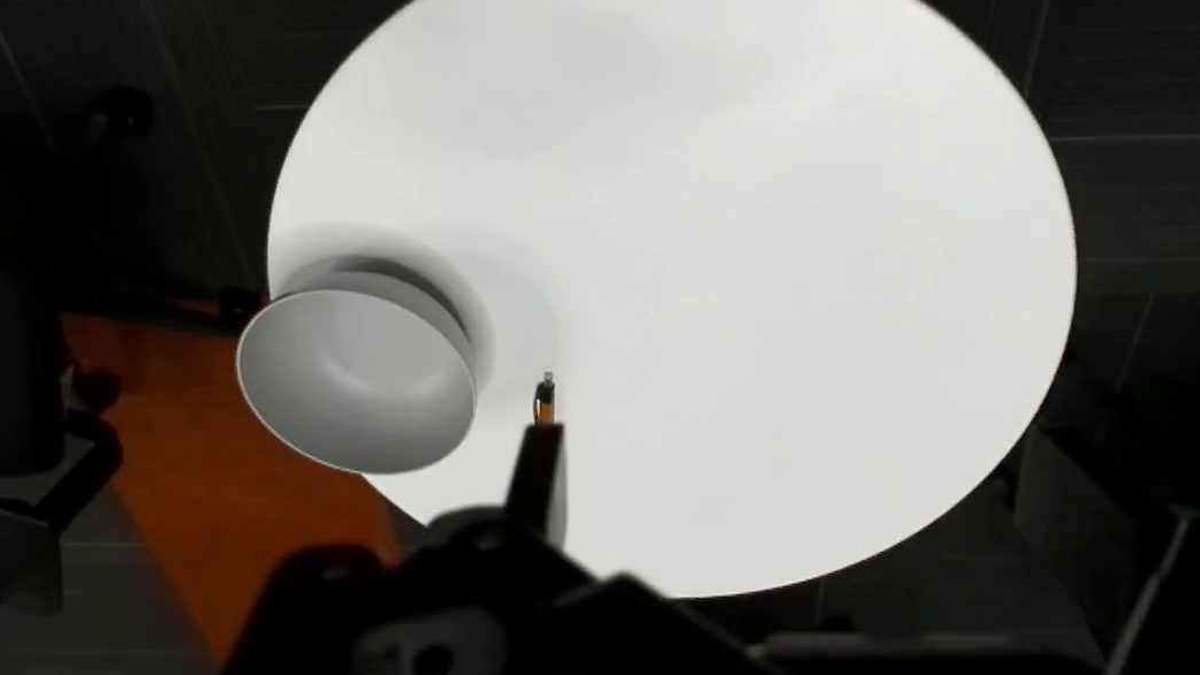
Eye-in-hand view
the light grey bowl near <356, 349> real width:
16.6 centimeters
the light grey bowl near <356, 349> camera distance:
66.0 centimeters
